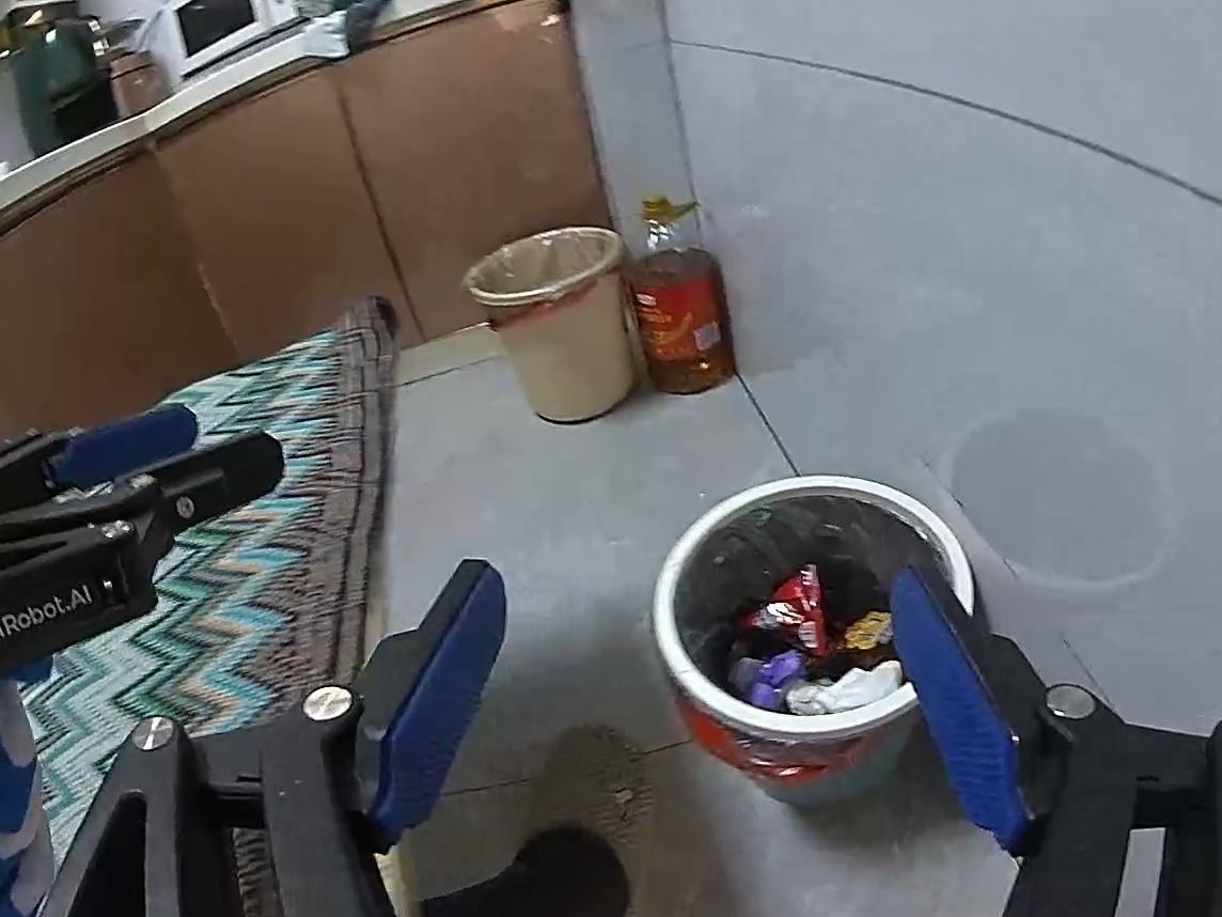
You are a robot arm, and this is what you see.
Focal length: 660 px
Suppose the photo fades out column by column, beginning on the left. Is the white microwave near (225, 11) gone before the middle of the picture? yes
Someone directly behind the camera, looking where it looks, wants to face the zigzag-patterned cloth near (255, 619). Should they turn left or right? left
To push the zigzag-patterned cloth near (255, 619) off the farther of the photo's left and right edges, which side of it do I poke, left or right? left
